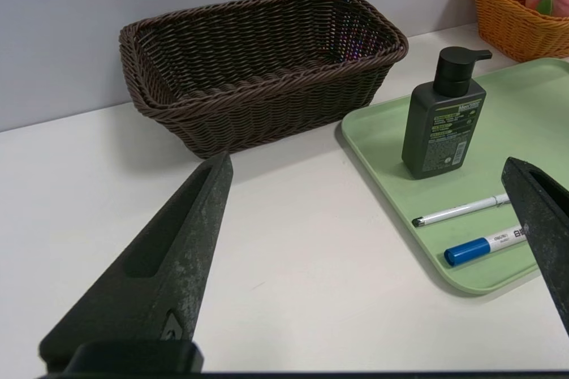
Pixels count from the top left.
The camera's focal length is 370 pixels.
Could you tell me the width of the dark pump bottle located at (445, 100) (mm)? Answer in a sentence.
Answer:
Measured across, the dark pump bottle located at (445, 100) comes to 67 mm.
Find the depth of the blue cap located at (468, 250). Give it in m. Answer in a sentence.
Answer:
From where the picture was taken, the blue cap located at (468, 250) is about 0.319 m away.
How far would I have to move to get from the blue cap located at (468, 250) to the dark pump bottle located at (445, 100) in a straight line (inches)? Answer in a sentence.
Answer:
Between the blue cap located at (468, 250) and the dark pump bottle located at (445, 100), the distance is 5.3 in.
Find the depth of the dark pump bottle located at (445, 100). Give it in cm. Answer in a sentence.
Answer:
The camera is separated from the dark pump bottle located at (445, 100) by 32.6 cm.
